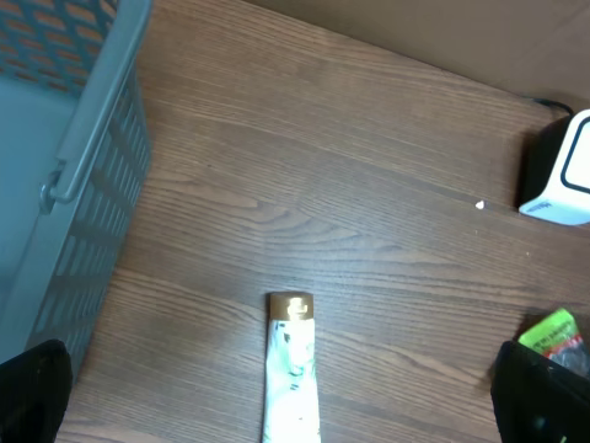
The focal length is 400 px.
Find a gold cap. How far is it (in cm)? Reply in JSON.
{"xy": [289, 303], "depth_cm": 43.0}
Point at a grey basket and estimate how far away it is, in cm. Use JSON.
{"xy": [16, 139], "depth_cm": 45.7}
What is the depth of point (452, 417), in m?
0.472
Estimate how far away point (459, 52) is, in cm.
50.8
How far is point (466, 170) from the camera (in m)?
0.524
